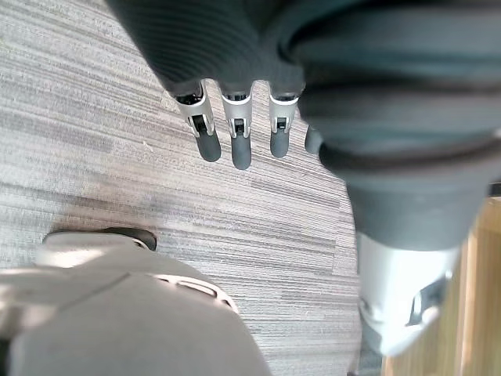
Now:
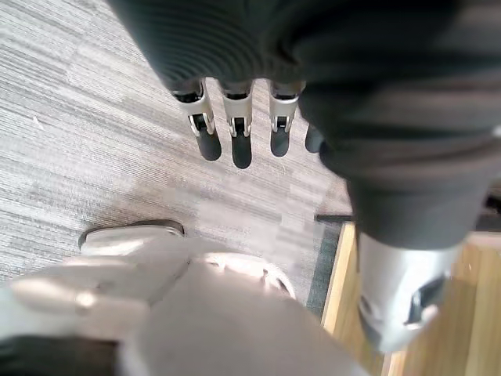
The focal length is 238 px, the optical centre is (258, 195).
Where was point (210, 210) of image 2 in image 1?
[284, 205]
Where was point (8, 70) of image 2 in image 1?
[115, 102]
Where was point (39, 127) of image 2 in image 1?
[149, 150]
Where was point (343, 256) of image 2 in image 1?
hidden
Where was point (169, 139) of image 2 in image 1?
hidden
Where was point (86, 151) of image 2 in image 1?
[187, 166]
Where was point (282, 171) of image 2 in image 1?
hidden
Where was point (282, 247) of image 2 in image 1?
[342, 230]
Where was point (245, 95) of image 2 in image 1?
on the gripper
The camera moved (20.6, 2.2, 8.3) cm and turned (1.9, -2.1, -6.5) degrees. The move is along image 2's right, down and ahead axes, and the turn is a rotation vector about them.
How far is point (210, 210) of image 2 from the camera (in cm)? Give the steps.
Same point in image 1: (284, 205)
Lens distortion: small
With the camera's turn undone = (284, 205) rotated by (-1.9, 2.1, 6.5) degrees = (291, 216)
Disparity in x = 291 − 210 = 81 px
Pixels from centre = 291 − 258 = 33 px
Depth = (focal length × move right − pixels from centre × move ahead) / disparity = (238 × 20.6 − 33 × 8.3) / 81 = (4902.8 − 273.9) / 81 = 4628.9 / 81 = 57.1 cm
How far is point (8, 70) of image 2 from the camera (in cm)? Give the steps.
Same point in image 1: (115, 102)
Lens distortion: too large to triangulate
Estimated depth ≈ 43.0 cm
